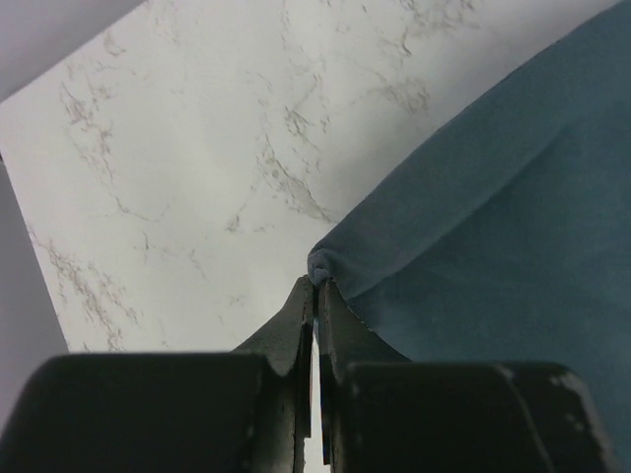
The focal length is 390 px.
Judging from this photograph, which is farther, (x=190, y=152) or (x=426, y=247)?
(x=190, y=152)

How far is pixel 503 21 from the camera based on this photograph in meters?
0.190

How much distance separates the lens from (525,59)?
189 mm

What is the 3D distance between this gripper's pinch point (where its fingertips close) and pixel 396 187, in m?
0.071

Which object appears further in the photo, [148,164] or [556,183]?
[148,164]

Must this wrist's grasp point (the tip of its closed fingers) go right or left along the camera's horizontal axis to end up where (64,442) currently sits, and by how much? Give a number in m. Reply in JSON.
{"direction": "left", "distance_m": 0.018}

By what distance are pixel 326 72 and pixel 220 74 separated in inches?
2.76

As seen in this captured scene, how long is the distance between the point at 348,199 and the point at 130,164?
0.520 feet

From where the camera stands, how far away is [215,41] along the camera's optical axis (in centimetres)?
24.0

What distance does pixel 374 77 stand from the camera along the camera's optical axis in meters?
0.212

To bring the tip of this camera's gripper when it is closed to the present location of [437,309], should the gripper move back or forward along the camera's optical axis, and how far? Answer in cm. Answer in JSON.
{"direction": "forward", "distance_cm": 4.5}

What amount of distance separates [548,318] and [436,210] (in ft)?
0.244

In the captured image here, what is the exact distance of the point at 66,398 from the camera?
0.032 metres

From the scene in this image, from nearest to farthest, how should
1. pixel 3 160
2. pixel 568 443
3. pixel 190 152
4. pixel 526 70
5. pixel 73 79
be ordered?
pixel 568 443 < pixel 526 70 < pixel 190 152 < pixel 73 79 < pixel 3 160

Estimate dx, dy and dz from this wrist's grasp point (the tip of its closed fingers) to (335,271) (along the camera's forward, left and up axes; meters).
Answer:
(0.006, -0.007, 0.005)

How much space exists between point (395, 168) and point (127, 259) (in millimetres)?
202

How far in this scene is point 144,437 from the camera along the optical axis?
0.030 metres

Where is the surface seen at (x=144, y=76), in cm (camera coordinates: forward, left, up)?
(25.9, 11.9, 10.9)

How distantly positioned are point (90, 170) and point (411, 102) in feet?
0.758

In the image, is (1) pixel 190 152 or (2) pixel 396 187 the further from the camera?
(1) pixel 190 152

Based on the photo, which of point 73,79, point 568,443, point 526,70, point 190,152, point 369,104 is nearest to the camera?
point 568,443

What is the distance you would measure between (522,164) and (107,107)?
10.52 inches

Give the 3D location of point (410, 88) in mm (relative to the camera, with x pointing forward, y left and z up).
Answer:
(207, -48, 81)

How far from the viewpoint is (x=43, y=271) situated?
304 millimetres

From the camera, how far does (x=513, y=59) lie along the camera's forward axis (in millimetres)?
190

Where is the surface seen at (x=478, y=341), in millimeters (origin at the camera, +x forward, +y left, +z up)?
(193, -79, -52)

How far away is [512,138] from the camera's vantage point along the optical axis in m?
0.177
